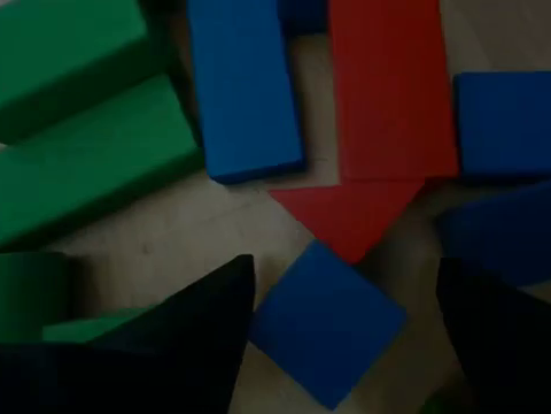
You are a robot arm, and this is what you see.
### What lateral and vertical jog brings the TCP onto the line toward the small green block @ (x=45, y=55) (inches)? Answer in a sentence.
To line the gripper up with the small green block @ (x=45, y=55), it should move 3.4 inches to the left and 2.3 inches up.

### Is the robot's tool lined up with the long blue block @ (x=527, y=110), allowing 1 inch of error? Reply YES or NO.
NO

### How much should the end effector move right or left, up or down, and forward or back to get to the long red block @ (x=392, y=79) (inches)? Answer in a sentence.
The displacement from the fingertips to the long red block @ (x=392, y=79) in the end-effector frame is 0.4 inches to the right, 2.1 inches up and 0.3 inches forward.

### What advance is still needed to bring the fingertips level with the small green block @ (x=45, y=55) (inches)? Answer in a sentence.
The forward offset of the small green block @ (x=45, y=55) from the gripper's fingertips along the gripper's axis is 0.6 inches.

### What's the approach distance from the fingertips to the long blue block @ (x=527, y=110) (inches)? Answer in a sentence.
For the fingertips to be even with the long blue block @ (x=527, y=110), the arm must advance 0.3 inches.

